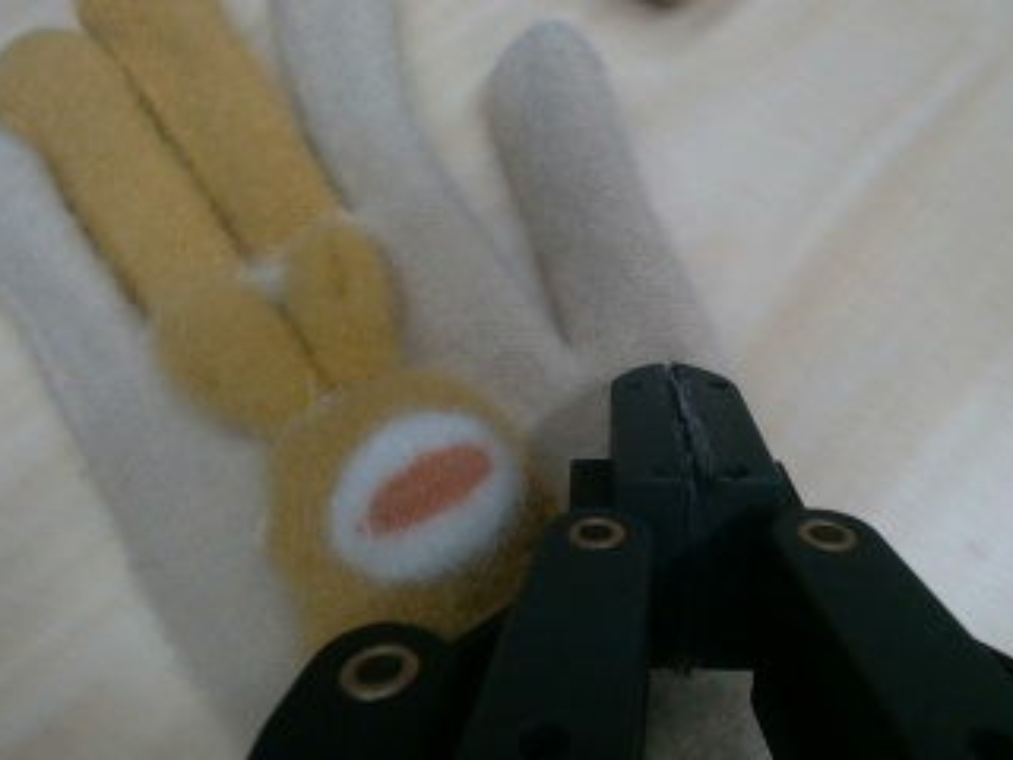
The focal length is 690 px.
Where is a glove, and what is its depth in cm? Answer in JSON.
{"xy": [330, 387], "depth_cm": 9.6}
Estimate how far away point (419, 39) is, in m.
0.14
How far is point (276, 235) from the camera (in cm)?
10.3
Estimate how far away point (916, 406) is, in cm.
12.0
